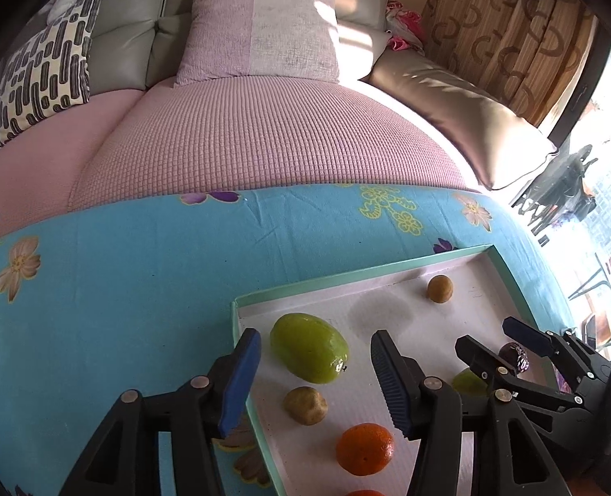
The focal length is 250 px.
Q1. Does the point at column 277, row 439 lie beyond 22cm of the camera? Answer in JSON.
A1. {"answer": false}

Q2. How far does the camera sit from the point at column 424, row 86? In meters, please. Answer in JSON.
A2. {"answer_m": 0.539}

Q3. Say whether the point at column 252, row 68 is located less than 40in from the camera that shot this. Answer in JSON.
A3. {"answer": true}

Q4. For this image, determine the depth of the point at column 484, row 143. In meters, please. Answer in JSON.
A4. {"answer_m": 0.414}

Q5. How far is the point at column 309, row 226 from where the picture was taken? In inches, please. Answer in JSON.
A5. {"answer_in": 9.1}

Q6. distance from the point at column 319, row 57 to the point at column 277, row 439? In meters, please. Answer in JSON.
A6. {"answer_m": 0.667}

